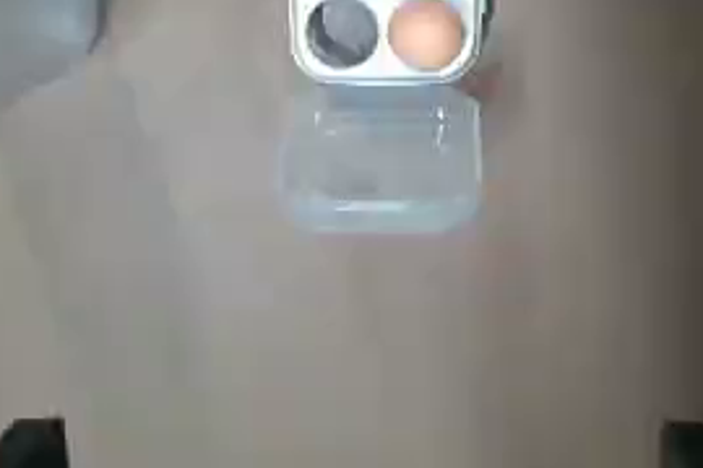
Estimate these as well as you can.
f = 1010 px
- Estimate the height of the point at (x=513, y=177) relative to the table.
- about 0 mm
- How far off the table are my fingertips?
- about 445 mm
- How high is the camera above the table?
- about 585 mm
